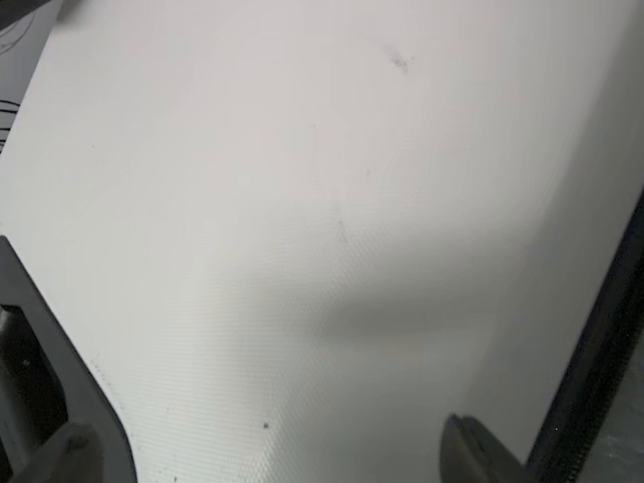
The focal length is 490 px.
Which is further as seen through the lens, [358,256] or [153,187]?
[153,187]

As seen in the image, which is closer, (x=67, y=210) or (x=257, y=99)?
(x=257, y=99)

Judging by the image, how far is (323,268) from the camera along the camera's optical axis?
0.423ft

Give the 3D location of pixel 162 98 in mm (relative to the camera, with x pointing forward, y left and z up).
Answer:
(179, 63, 53)

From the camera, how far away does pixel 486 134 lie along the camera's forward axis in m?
0.120

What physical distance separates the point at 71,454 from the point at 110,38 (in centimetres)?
18.9

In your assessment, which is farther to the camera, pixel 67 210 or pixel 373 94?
pixel 67 210

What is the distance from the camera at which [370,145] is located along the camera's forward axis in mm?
128

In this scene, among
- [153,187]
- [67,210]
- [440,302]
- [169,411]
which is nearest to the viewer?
[440,302]

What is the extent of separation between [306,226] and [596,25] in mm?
83

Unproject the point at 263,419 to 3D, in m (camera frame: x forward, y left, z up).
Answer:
(0.130, 0.016, -0.041)

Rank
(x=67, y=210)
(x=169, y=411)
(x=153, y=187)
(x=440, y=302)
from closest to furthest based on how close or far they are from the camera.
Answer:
(x=440, y=302)
(x=169, y=411)
(x=153, y=187)
(x=67, y=210)

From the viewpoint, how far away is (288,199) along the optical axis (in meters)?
0.137

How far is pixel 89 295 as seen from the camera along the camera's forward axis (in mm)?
184

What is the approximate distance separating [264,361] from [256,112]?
0.229 feet

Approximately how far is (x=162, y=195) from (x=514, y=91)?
0.116 metres

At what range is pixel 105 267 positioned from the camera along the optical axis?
18.1 centimetres

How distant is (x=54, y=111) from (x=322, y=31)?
173 mm

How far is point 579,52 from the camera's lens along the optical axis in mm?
116

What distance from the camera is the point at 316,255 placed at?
13.0 cm

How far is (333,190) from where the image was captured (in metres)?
0.131

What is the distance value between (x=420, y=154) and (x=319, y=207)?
0.029 metres

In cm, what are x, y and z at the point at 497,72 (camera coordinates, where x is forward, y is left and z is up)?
(11.8, -4.2, 3.9)
